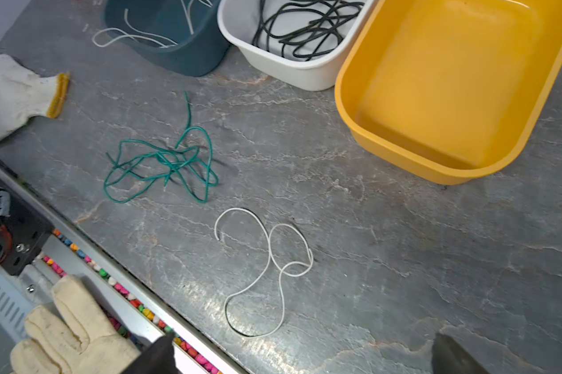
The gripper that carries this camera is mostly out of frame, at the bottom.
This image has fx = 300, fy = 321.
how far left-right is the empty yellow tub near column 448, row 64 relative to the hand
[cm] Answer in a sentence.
The off-center distance of the empty yellow tub near column 448, row 64 from the gripper centerline is 16.4 cm to the right.
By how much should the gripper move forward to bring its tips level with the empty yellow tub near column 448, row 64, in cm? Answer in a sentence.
For the fingertips to be even with the empty yellow tub near column 448, row 64, the arm must advance 28.5 cm.
